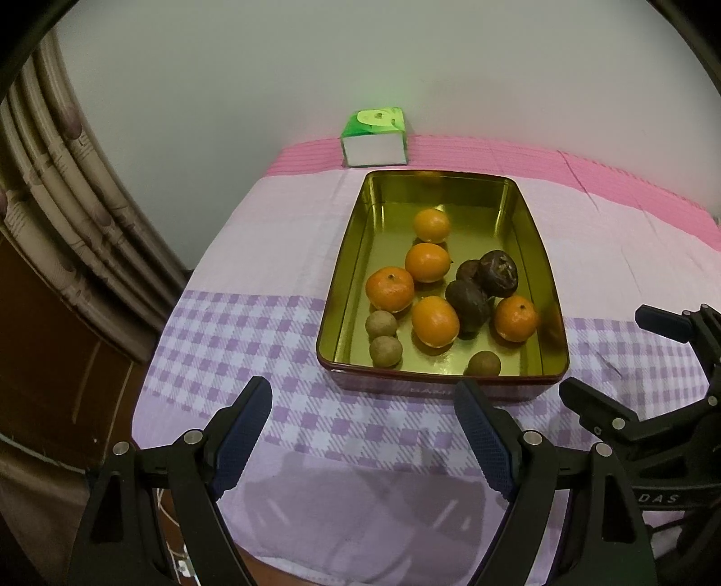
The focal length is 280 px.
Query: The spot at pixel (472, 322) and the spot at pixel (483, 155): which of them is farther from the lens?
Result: the spot at pixel (483, 155)
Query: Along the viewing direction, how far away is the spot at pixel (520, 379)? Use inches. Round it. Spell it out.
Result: six inches
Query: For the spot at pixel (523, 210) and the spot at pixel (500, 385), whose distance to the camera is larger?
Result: the spot at pixel (523, 210)
